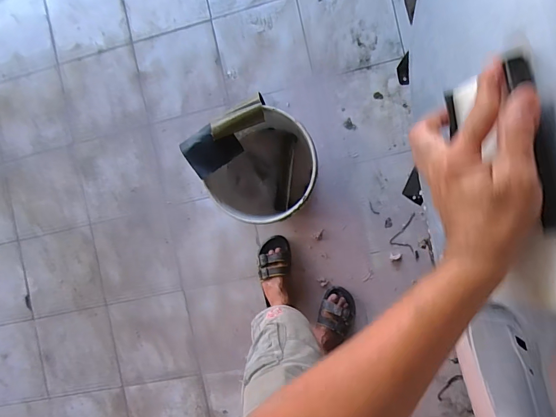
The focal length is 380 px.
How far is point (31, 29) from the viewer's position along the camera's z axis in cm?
141.6

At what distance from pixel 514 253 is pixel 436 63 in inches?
9.43

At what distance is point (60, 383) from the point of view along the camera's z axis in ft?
4.434

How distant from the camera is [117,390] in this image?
4.331ft

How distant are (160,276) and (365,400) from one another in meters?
1.123

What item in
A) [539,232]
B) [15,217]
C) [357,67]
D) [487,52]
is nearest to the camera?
[539,232]

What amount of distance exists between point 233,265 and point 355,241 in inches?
16.40

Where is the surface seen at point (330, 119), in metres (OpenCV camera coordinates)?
(0.171, -0.293, 1.240)

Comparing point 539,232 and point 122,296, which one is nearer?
point 539,232

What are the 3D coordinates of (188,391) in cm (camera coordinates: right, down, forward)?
(-30.4, 62.2, 127.6)

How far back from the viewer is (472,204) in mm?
287

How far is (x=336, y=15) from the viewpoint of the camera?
1.249 m

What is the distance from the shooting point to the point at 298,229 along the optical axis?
124.4 centimetres

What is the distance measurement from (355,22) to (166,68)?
0.657 metres

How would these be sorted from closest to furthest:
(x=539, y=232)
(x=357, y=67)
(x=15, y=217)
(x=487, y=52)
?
(x=539, y=232) < (x=487, y=52) < (x=357, y=67) < (x=15, y=217)

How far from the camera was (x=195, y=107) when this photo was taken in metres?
1.295

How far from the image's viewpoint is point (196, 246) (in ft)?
4.248

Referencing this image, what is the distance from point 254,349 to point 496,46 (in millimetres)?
655

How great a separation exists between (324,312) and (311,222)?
292mm

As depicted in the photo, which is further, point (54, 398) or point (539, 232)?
point (54, 398)

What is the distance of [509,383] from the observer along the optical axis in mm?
394

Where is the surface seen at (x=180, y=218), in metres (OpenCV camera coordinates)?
(-0.336, 0.034, 1.297)

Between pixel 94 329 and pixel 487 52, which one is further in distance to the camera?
pixel 94 329
